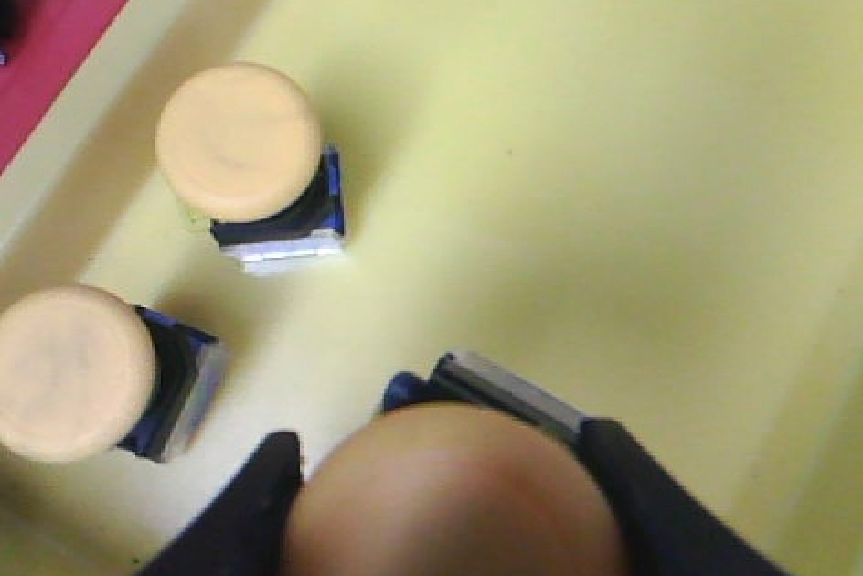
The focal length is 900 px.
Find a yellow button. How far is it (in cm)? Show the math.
Pixel: (66, 366)
Endpoints: (42, 292), (87, 456)
Apparent span = √((87 − 42)² + (456 − 292)²) = 170 px
Actual span ≈ 3.8 cm
Distance from the camera = focal length × actual span ÷ apparent span = 900 × 3.8 ÷ 170 = 20.1 cm
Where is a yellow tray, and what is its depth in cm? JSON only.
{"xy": [668, 97], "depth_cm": 29.3}
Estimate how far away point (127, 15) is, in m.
0.27
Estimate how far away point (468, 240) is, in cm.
28.3
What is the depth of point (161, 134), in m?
0.21
